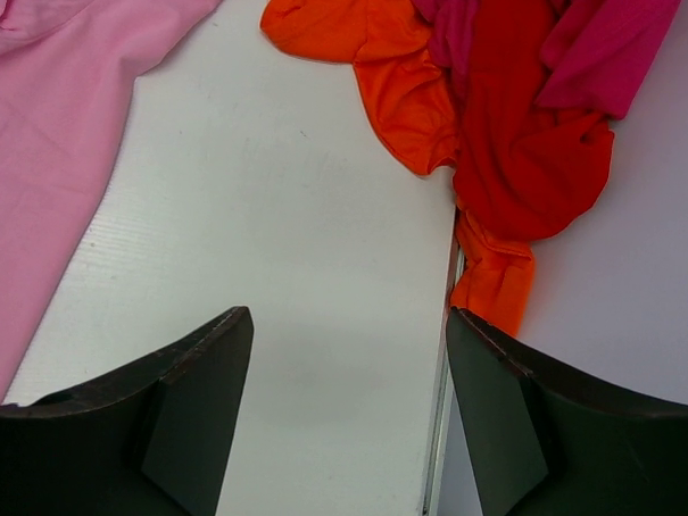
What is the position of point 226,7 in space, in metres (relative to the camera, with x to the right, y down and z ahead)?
(-0.105, -0.225, 0.398)

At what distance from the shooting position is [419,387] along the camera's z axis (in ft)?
1.50

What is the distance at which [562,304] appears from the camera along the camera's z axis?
421mm

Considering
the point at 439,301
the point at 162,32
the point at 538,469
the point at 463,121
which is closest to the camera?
the point at 538,469

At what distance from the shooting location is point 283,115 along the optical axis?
414mm

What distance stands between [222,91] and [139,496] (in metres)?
0.38

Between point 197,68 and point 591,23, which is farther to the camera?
point 197,68

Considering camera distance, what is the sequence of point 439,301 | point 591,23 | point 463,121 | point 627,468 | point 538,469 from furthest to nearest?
point 439,301 > point 463,121 > point 591,23 > point 538,469 > point 627,468

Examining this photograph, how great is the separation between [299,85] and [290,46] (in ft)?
0.12

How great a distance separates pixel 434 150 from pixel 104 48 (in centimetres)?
31.4

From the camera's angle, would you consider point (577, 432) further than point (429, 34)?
No

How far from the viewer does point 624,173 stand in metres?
0.39

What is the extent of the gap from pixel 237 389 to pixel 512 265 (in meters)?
0.37

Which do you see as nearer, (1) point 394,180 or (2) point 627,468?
(2) point 627,468

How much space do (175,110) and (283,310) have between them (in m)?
0.20

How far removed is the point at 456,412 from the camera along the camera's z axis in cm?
50.3

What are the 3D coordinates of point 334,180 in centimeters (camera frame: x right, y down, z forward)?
(-0.9, -7.5, 43.1)

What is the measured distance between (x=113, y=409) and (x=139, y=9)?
0.40 metres

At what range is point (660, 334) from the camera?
33.7 cm

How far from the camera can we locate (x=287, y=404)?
403 mm

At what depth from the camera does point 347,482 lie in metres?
0.42

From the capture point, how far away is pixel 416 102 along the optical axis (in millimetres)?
462

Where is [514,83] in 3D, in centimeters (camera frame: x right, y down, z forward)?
(15.0, -15.3, 38.9)
